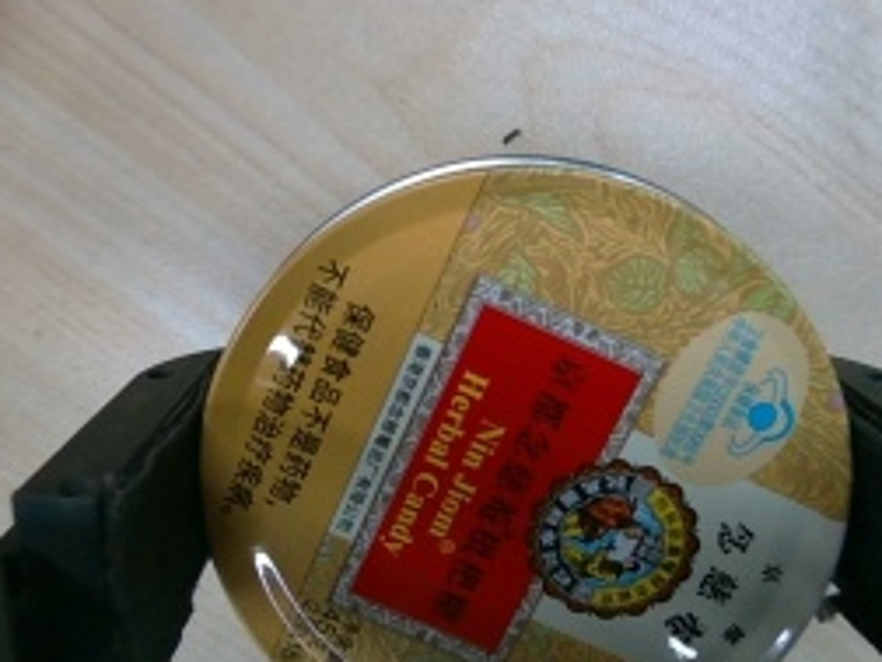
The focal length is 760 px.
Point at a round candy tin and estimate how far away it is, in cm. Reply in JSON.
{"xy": [526, 450], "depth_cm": 6.9}
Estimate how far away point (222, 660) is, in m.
0.137
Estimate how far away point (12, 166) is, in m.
0.122
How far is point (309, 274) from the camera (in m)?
0.068
